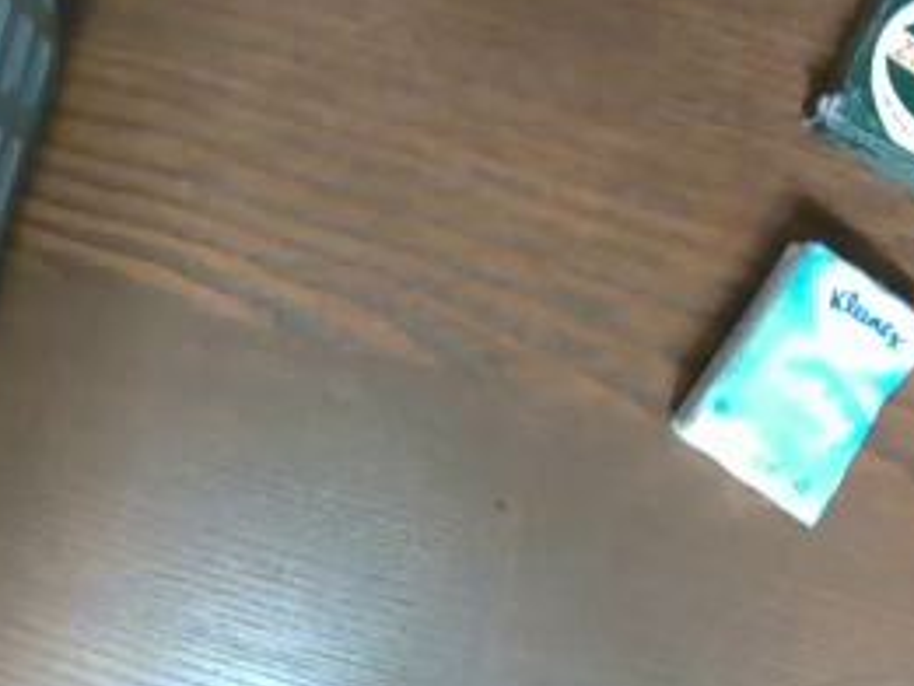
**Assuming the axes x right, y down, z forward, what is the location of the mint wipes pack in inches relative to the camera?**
5.0, 0.4, 13.7

